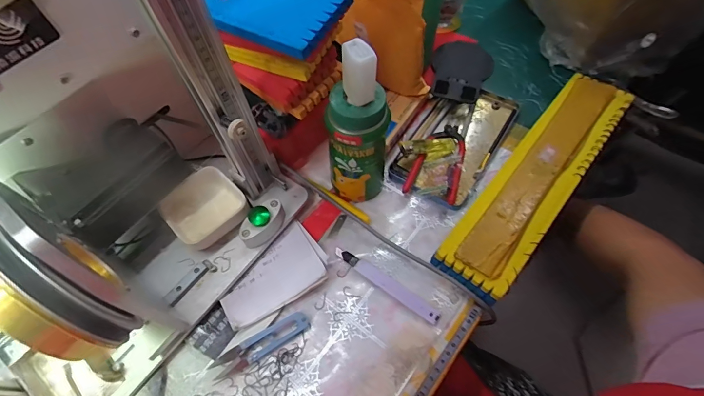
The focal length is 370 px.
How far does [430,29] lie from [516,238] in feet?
1.014

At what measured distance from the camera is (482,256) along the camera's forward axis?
392mm

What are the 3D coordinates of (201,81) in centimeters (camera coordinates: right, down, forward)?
(-12.4, -9.6, 30.8)

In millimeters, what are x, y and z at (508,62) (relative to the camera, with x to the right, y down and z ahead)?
(234, -203, 560)

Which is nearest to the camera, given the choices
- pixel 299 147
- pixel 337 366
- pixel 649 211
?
pixel 337 366

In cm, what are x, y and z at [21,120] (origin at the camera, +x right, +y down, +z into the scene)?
(-25.6, -6.0, 29.1)

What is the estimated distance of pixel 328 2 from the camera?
12.62 inches

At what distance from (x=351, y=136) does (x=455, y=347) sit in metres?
0.236

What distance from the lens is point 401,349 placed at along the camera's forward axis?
378 millimetres

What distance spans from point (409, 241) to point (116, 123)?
13.30 inches

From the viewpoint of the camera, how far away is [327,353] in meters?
0.380

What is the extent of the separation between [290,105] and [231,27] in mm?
89

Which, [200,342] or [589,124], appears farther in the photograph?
[589,124]

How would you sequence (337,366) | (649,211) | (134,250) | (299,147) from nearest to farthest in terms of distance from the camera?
(337,366), (134,250), (299,147), (649,211)

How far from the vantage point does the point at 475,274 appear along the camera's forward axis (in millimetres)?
390

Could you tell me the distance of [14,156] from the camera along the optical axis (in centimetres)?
33.2

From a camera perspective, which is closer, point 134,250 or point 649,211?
point 134,250

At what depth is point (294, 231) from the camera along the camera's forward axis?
0.443m

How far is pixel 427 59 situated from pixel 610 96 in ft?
0.788

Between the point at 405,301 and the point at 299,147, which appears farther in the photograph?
the point at 299,147

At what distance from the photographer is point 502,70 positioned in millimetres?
562

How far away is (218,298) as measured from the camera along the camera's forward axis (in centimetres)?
39.9

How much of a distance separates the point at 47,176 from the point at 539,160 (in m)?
0.527
